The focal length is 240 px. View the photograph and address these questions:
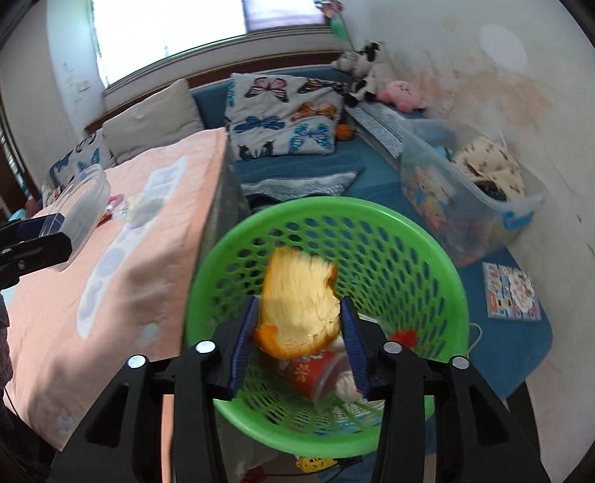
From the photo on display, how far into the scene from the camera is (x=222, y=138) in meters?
0.49

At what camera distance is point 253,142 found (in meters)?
1.02

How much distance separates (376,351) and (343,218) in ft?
0.72

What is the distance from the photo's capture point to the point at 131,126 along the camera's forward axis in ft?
3.03

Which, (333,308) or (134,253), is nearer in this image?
(333,308)

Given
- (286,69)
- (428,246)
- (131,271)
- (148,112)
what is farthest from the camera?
(286,69)

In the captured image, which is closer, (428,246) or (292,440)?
(292,440)

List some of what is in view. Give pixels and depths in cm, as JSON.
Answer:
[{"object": "green basket", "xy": [430, 263], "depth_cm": 22.4}]

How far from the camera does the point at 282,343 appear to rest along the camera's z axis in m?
0.10

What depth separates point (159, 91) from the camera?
117.6 cm

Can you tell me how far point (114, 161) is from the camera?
40.71 inches

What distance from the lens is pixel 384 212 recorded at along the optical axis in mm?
258

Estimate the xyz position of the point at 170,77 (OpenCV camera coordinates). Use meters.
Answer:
(-1.020, -1.314, 1.359)

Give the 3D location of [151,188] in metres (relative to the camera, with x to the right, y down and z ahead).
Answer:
(-0.282, -0.103, 0.388)

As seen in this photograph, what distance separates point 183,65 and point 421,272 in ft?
6.78

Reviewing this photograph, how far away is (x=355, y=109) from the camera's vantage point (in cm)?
102.8

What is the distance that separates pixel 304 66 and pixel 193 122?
78.0cm

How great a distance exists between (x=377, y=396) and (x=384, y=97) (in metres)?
1.11
